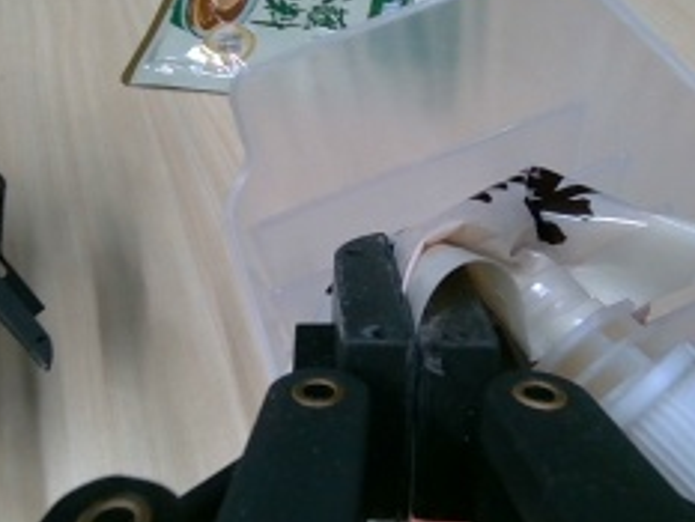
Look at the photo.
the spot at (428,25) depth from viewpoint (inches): 8.9
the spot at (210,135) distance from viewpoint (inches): 12.9
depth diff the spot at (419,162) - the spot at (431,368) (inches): 5.8
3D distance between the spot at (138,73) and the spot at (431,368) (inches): 13.0
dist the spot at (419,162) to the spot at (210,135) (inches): 5.7
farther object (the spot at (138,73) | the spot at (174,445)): spot at (138,73)
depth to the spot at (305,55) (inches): 8.6
